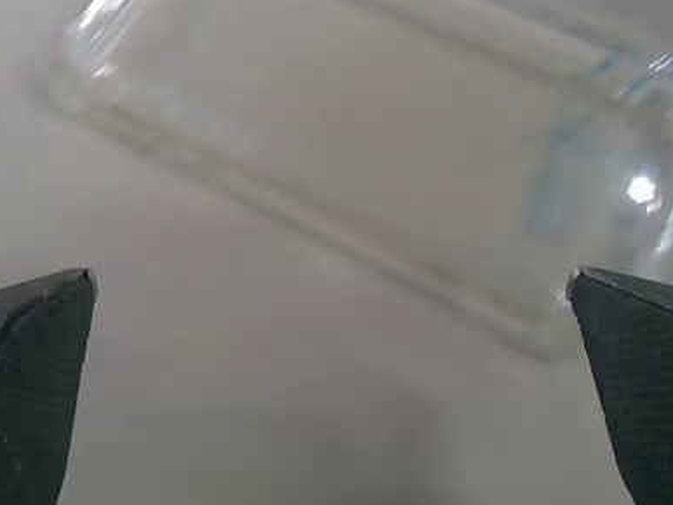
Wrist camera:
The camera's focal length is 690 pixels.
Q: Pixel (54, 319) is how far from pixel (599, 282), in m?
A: 0.071 meters
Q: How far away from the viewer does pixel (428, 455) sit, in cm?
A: 10.9 centimeters
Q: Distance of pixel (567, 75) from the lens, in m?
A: 0.148 meters
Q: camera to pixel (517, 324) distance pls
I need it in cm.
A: 12.3 centimeters
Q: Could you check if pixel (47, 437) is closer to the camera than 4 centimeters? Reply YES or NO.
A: NO
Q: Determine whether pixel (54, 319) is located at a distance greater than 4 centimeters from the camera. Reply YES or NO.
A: YES
